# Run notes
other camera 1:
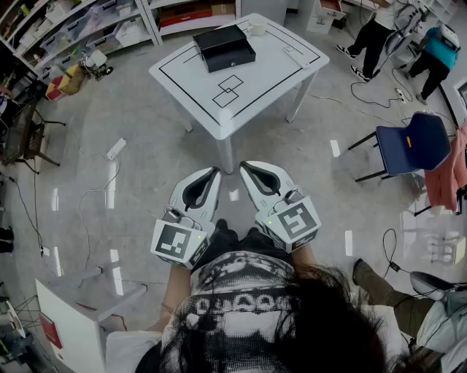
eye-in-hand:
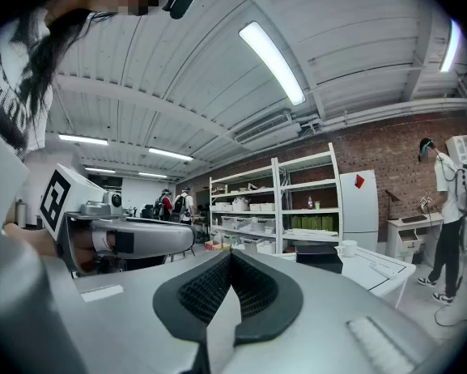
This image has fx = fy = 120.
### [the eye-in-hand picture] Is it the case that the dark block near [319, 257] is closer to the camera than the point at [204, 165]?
Yes

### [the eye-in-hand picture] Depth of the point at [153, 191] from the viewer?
5.47 m

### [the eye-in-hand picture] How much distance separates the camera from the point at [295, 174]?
2.59 m

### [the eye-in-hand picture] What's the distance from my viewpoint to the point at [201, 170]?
5.21 m

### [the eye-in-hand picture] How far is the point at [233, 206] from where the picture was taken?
2.97 m

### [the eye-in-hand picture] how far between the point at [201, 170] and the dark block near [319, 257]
5.12 m

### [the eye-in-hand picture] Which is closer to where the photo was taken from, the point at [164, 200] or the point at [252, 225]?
The point at [252, 225]

